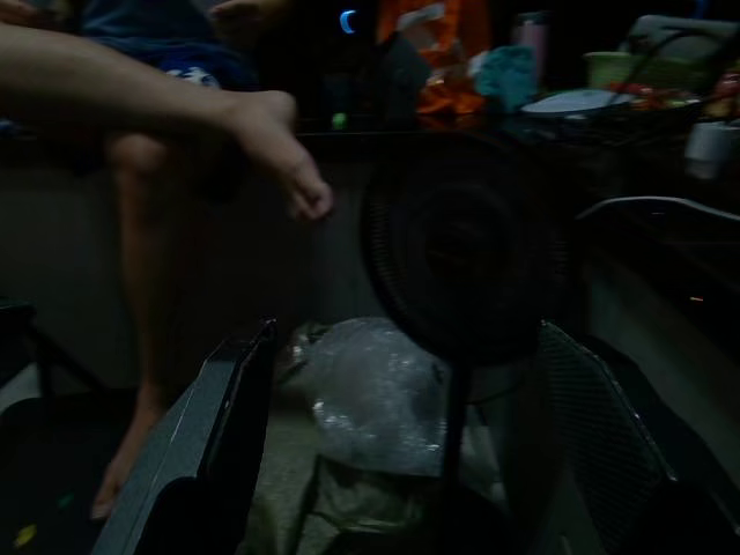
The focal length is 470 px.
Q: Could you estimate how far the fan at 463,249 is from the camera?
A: approx. 65.2 centimeters
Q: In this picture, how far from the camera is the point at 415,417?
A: approx. 79.2 centimeters
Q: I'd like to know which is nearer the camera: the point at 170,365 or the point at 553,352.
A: the point at 553,352
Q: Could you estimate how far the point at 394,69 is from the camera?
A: approx. 89.7 centimeters
